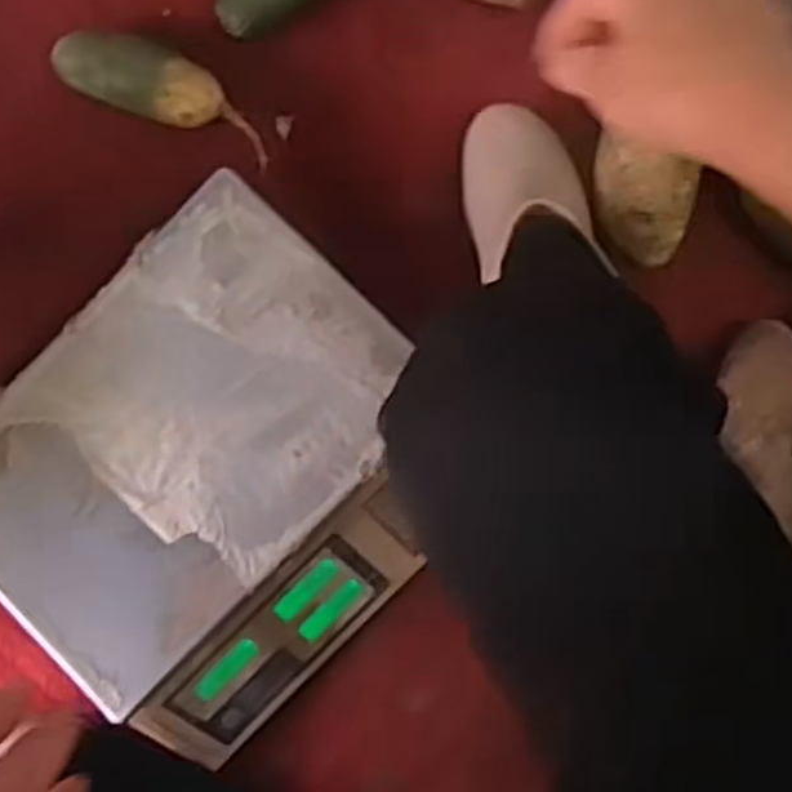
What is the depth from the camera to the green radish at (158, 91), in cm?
78.1
